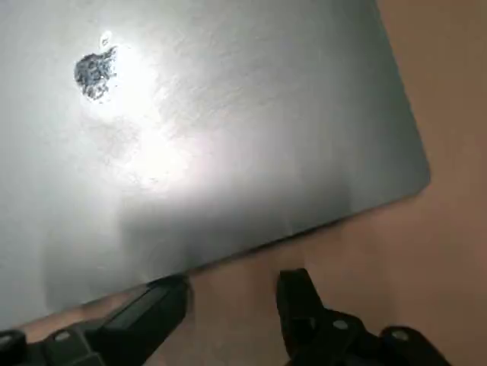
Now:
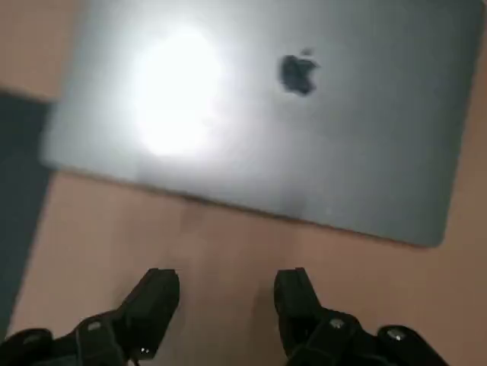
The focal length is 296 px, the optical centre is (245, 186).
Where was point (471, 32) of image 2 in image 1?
out of view
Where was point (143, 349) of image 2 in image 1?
on the gripper
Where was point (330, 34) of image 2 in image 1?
out of view
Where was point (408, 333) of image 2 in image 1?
on the gripper
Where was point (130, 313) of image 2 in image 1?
on the gripper
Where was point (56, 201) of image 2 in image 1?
out of view
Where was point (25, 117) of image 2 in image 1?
out of view
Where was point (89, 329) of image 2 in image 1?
on the gripper
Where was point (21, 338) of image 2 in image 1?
on the gripper
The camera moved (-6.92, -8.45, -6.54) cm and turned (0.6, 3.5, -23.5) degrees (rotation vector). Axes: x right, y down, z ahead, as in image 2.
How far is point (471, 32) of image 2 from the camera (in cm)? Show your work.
Match in image 1: out of view, so can't triangulate
Estimated depth ≈ 23.7 cm
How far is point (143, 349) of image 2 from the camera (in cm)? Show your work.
Match in image 1: it moves with the camera, so can't triangulate
Estimated depth ≈ 10.6 cm
